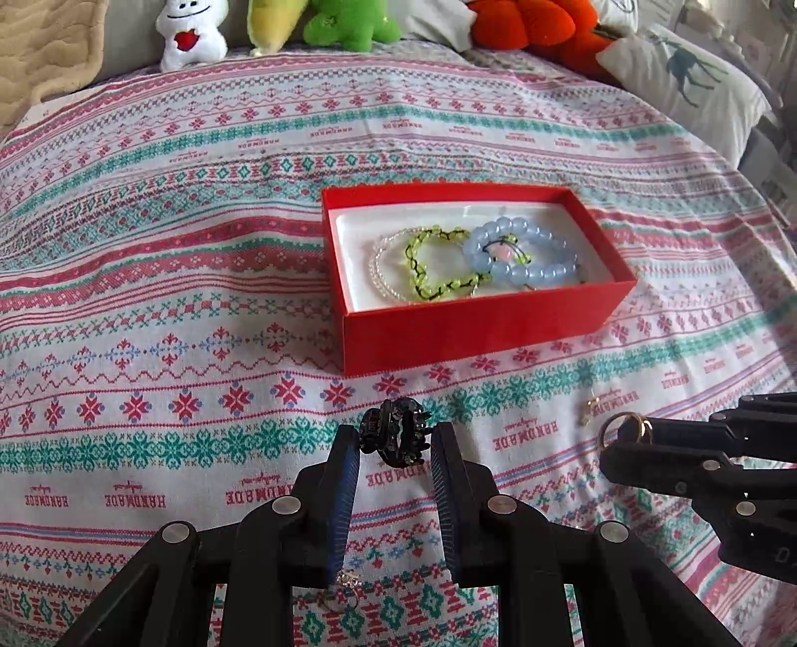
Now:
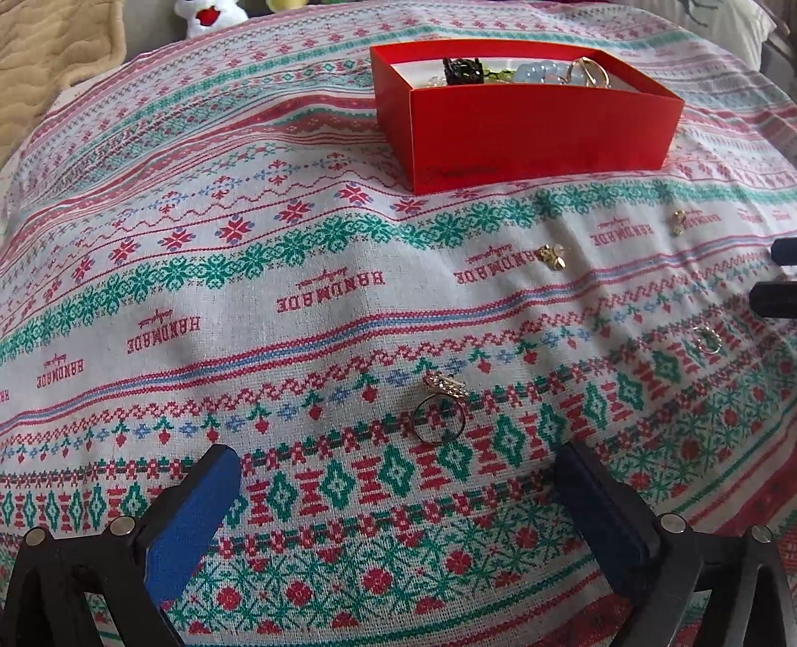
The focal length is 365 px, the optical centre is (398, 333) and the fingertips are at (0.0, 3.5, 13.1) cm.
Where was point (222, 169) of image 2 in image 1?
[170, 321]
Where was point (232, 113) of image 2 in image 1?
[184, 219]
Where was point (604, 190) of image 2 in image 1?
[521, 387]
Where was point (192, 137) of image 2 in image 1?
[144, 241]
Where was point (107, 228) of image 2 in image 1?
[70, 369]
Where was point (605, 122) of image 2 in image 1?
[539, 315]
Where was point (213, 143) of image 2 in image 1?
[164, 272]
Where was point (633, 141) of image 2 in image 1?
[568, 323]
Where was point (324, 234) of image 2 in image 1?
[261, 438]
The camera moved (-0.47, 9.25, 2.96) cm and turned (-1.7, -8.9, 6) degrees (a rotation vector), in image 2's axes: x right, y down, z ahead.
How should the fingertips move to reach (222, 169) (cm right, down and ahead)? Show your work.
Same point in image 1: (170, 321)
Lens distortion: too large to triangulate
Depth by eye ≈ 17.6 cm
Right of the camera ≈ -10.1 cm
Down from the camera ≈ -9.4 cm
From the fingertips = (right, down, depth) - fingertips = (-10.1, -9.4, 17.6) - (0.0, 3.5, 13.1) = (-10.1, -12.9, 4.5) cm
Between the fingers? no
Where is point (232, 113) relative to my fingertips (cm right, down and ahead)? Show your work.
Same point in image 1: (184, 219)
Lens distortion: too large to triangulate
Depth by eye ≈ 22.3 cm
Right of the camera ≈ -12.9 cm
Down from the camera ≈ -17.1 cm
From the fingertips = (right, down, depth) - fingertips = (-12.9, -17.1, 22.3) - (0.0, 3.5, 13.1) = (-12.9, -20.6, 9.2) cm
Between the fingers? no
